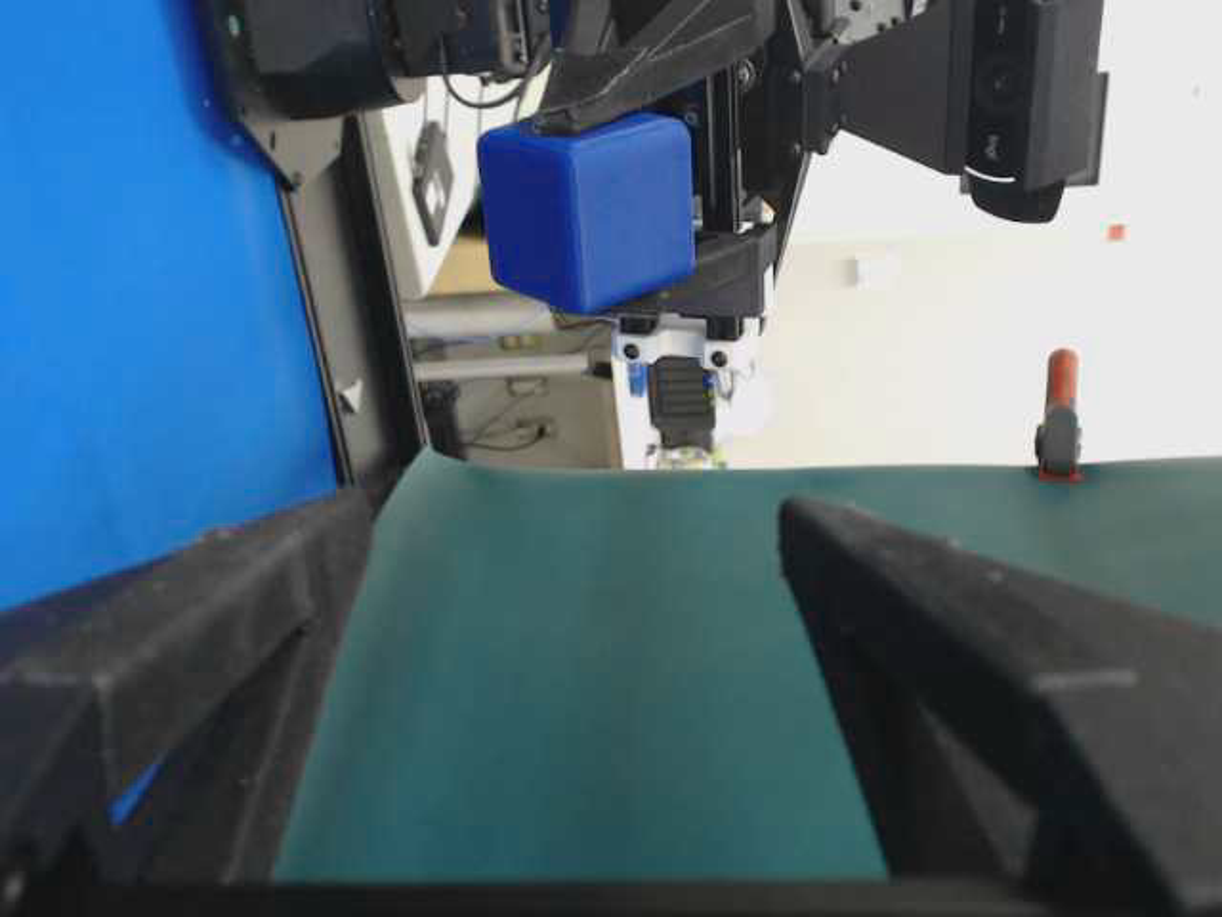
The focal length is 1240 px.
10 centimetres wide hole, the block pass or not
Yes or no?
Yes.
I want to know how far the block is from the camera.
The depth is 28.9 centimetres.
